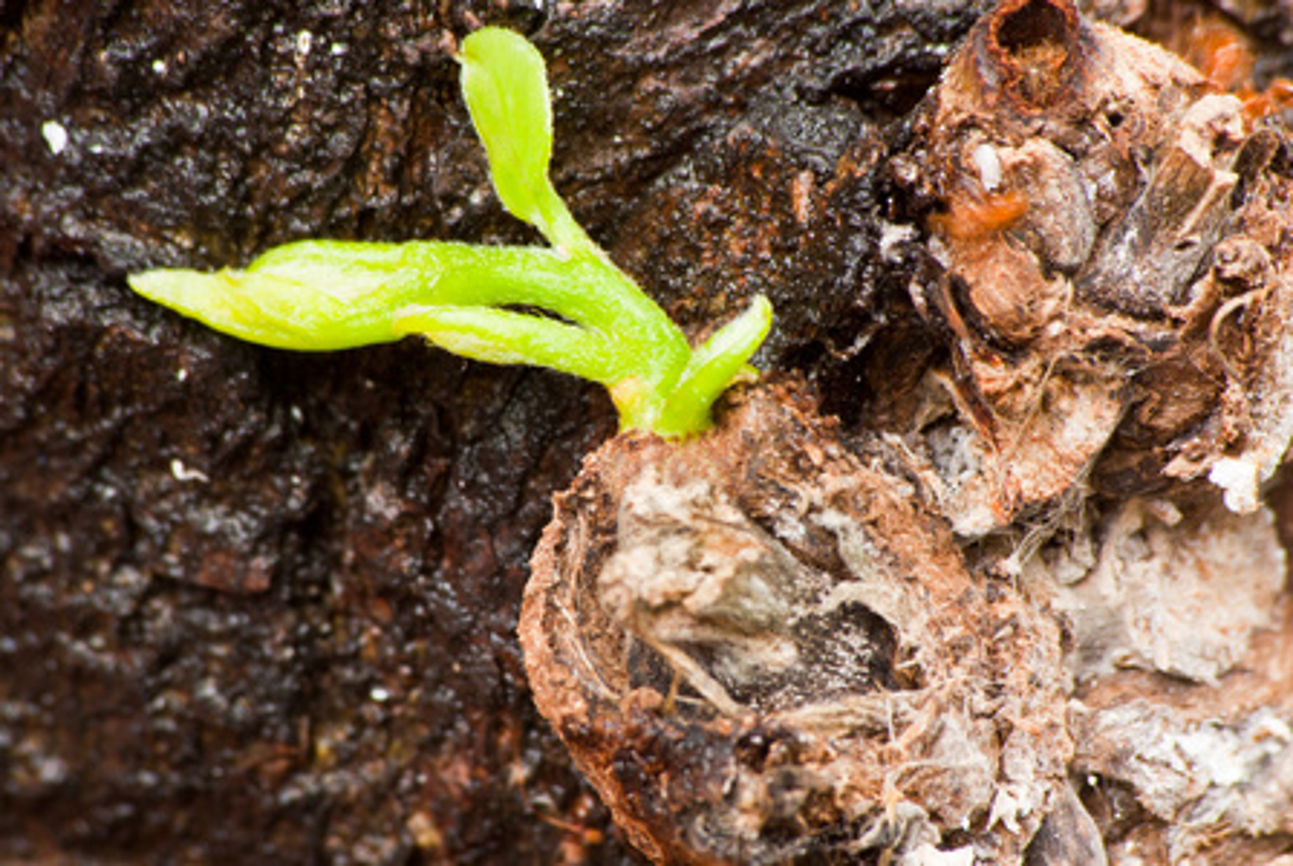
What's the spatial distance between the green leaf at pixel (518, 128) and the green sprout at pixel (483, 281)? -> about 0.006 metres
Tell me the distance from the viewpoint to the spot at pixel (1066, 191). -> about 0.053 metres
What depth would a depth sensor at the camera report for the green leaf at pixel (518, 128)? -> about 0.057 metres
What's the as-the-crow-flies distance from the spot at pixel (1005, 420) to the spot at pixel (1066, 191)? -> about 0.009 metres
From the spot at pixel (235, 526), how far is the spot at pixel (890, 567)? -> about 0.030 metres
